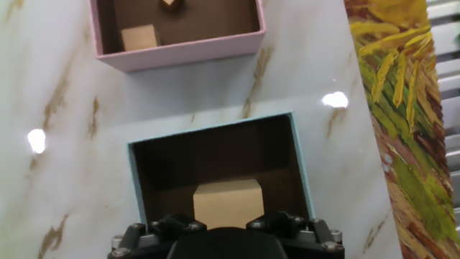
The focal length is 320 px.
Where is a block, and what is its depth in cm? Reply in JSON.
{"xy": [227, 201], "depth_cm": 27.7}
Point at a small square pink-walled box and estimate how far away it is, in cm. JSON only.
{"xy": [235, 45], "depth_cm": 30.2}
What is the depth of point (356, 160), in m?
0.344
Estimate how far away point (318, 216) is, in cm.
34.3
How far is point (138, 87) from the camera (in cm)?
34.2
